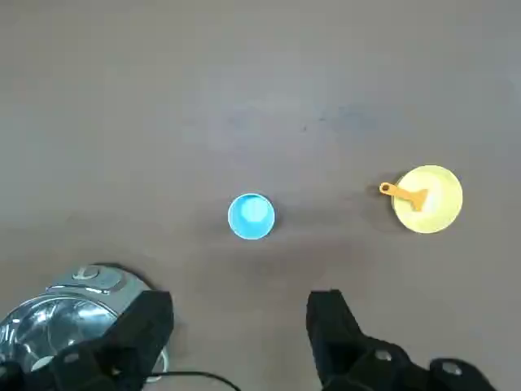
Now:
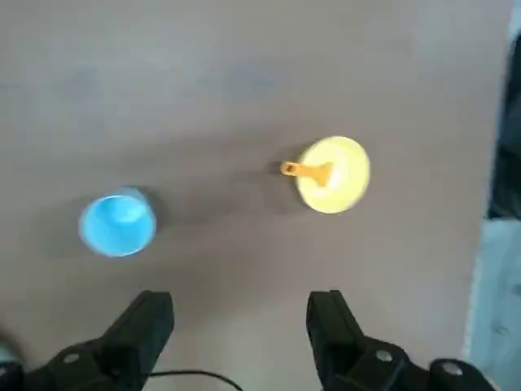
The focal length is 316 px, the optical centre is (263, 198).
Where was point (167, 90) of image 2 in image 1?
[295, 124]
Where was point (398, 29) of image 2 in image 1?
[497, 77]
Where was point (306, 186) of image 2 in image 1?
[400, 205]
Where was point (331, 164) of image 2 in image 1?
[427, 190]
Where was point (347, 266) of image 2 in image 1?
[439, 291]
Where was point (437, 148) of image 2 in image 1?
out of view
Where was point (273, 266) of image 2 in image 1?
[366, 276]
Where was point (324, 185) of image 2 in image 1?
[419, 209]
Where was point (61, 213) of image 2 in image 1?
[212, 205]
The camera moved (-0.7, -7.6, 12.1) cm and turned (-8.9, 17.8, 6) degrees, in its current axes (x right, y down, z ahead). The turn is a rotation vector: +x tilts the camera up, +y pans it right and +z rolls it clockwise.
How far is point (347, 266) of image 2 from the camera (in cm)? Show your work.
In image 1: (439, 291)
Lens distortion: small
Corrected for the turn = (439, 291) rotated by (8.9, -17.8, -6) degrees = (328, 221)
Shift in y = 221 - 266 = -45 px
Pixels from centre = 221 - 198 = 23 px
Depth = (focal length * move down - pixels from centre * move ahead) / shift = (316 * (-7.6) - 23 * 12.1) / (-45) = (-2401.6 - 278.3) / (-45) = -2679.9 / (-45) = 59.6 cm
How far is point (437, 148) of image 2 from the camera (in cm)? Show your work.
In image 1: out of view, so can't triangulate
Estimated depth ~ 58.1 cm
